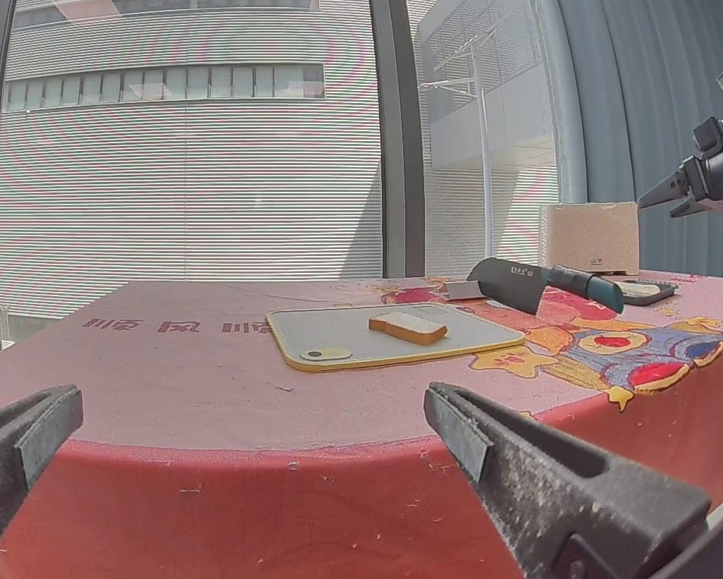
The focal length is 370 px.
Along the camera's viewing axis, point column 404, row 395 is 28.1 cm out.
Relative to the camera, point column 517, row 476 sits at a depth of 7.8 cm.
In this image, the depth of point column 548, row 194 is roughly 133.0 cm.
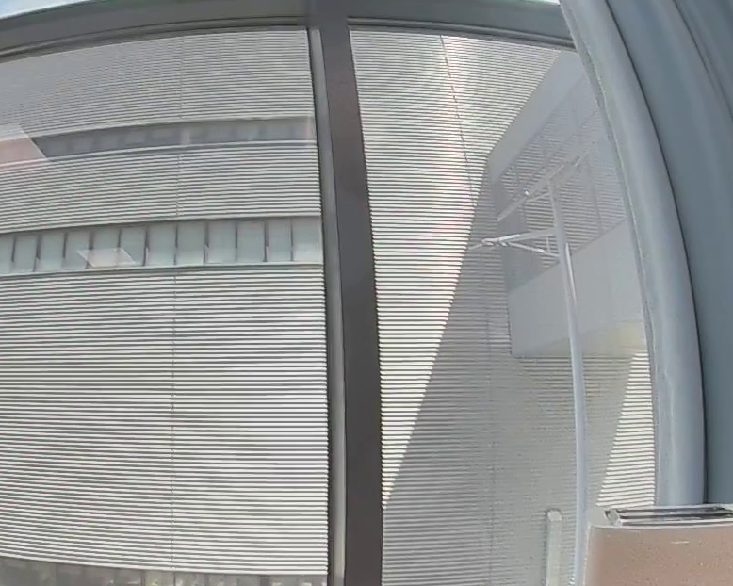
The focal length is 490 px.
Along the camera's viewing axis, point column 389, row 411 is 87.7 cm out.
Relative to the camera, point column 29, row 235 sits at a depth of 87.7 cm.
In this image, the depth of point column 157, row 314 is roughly 87.9 cm.
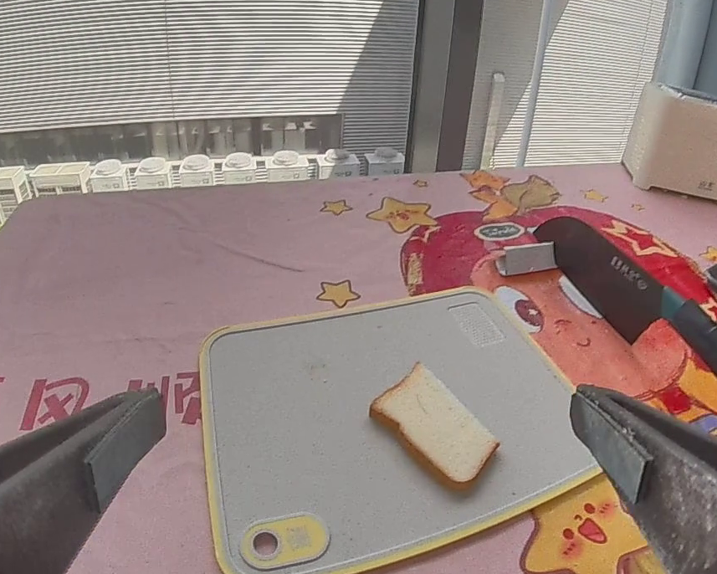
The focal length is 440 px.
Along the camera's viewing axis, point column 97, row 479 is 7.9 cm out.
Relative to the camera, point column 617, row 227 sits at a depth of 52.1 cm.
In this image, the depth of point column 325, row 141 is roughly 95.4 cm.
